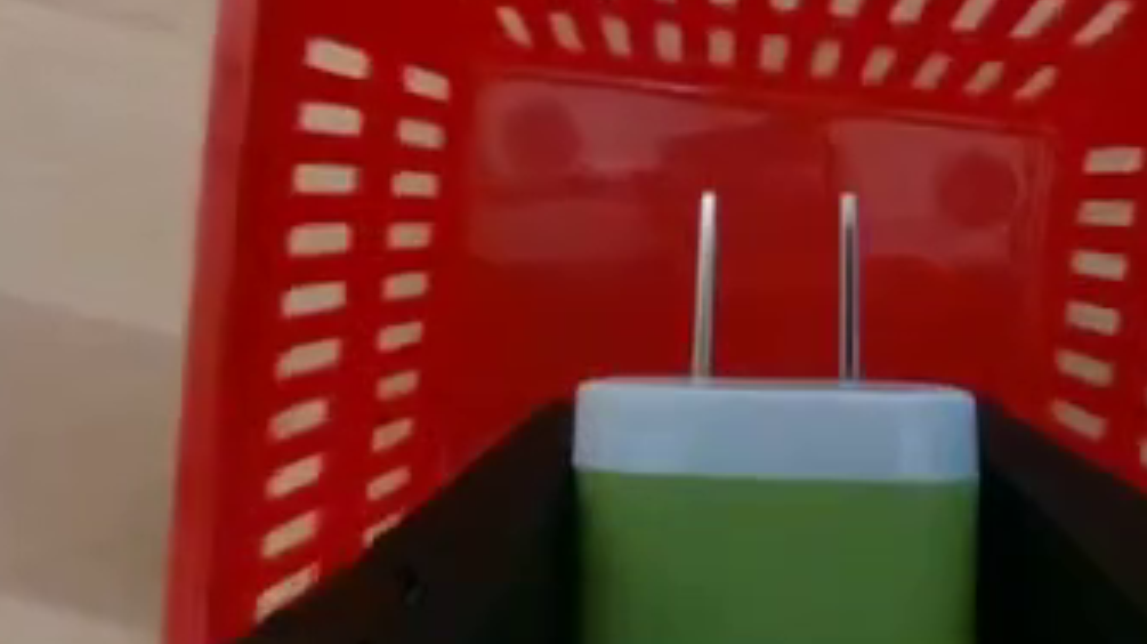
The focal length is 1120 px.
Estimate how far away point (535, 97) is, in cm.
16.5
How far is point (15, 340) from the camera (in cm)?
17.4
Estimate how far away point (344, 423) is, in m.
0.144
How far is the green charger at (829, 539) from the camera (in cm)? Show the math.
Physical size ~ 3.0 cm
Endpoints: (583, 539), (974, 539)
Apparent size = 974 - 583 = 391 px
Distance from the camera = focal length * physical size / apparent size = 1120 * 3.0 / 391 = 8.6 cm
